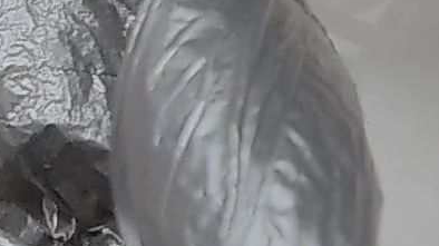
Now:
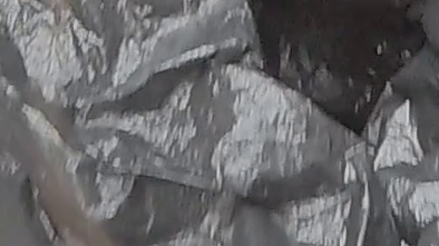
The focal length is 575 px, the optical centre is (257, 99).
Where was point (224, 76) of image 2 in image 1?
out of view
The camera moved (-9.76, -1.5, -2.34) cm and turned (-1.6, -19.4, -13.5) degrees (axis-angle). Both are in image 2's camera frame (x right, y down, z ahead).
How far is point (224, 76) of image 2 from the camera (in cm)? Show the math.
Same point in image 1: out of view, so can't triangulate
Depth by eye ≈ 15.8 cm
